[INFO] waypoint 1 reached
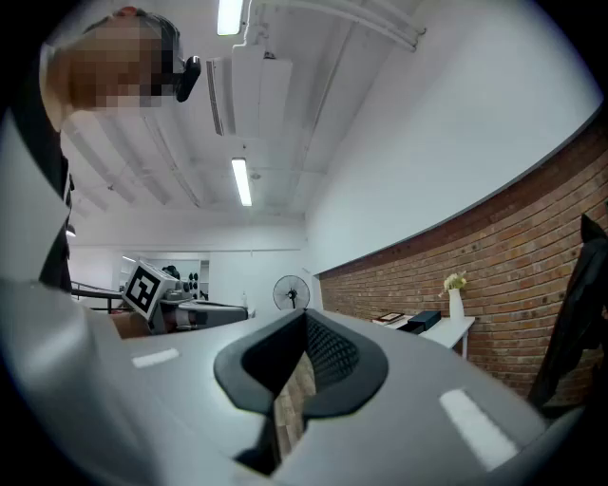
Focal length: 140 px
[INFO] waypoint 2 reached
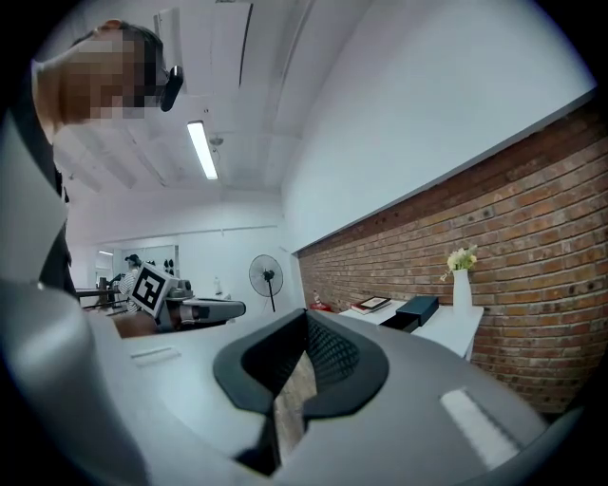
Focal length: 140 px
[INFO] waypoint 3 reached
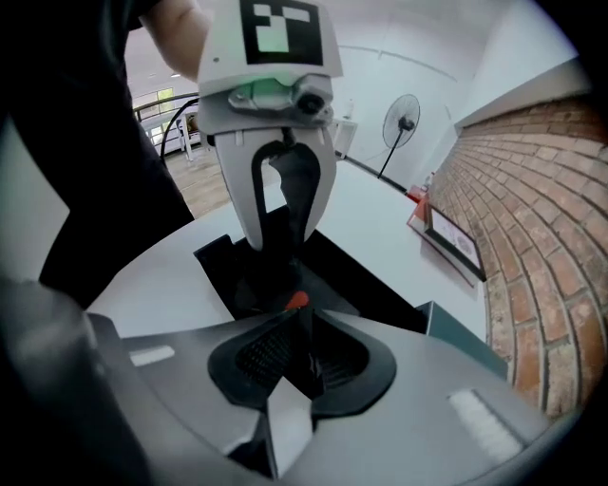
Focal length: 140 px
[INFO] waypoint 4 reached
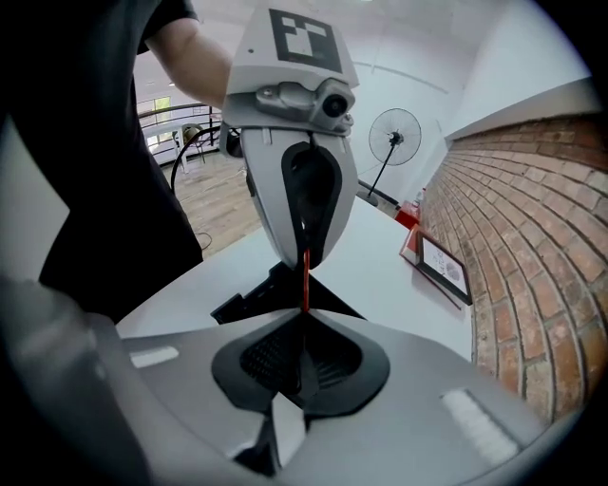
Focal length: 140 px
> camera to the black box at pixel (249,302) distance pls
0.18 metres
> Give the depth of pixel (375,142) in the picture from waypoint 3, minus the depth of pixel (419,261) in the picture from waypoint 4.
1.81 metres
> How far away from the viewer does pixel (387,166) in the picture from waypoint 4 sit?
2.15 metres
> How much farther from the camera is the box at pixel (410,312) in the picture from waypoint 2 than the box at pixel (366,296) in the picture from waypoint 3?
0.41 metres
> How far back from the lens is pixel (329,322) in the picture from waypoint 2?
0.09 metres
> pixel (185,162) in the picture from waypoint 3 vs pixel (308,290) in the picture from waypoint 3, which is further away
pixel (185,162) in the picture from waypoint 3
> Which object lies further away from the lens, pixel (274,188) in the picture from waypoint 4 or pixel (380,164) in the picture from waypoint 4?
pixel (380,164) in the picture from waypoint 4
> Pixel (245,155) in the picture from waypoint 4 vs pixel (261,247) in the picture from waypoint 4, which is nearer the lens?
pixel (245,155) in the picture from waypoint 4
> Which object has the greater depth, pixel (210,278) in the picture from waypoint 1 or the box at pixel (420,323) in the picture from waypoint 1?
pixel (210,278) in the picture from waypoint 1
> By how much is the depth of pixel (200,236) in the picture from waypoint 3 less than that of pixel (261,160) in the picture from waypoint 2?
2.37 metres
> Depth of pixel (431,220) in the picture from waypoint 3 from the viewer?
0.26 metres
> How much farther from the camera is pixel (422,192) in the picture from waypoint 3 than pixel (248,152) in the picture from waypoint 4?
1.02 metres
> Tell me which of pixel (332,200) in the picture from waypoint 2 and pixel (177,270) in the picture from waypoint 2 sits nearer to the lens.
pixel (332,200) in the picture from waypoint 2
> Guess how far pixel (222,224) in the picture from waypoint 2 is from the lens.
2.99 metres
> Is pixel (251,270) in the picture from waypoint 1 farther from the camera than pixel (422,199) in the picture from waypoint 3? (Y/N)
Y
